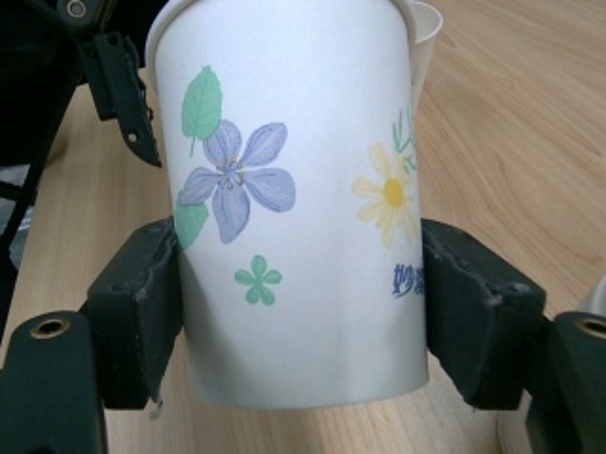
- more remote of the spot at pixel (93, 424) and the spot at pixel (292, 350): the spot at pixel (292, 350)
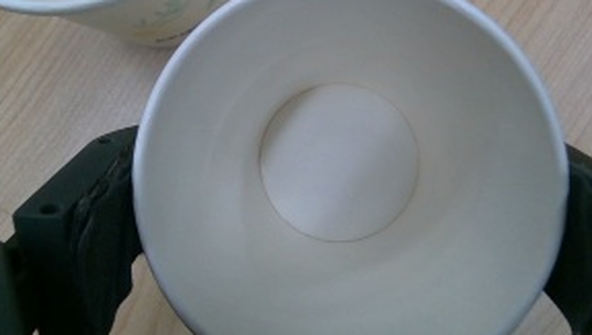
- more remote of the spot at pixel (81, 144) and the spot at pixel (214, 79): the spot at pixel (81, 144)
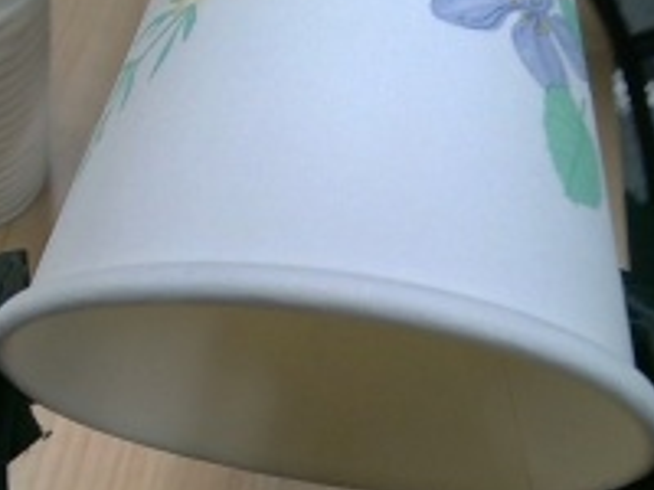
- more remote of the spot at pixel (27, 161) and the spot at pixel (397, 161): the spot at pixel (27, 161)
